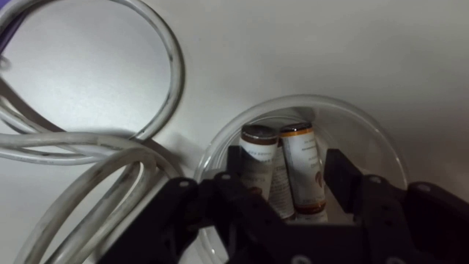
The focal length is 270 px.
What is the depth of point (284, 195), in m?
0.18
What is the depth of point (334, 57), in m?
0.21
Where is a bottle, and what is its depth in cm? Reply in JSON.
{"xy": [297, 134], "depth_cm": 17.6}
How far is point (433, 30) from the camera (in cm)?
21.4
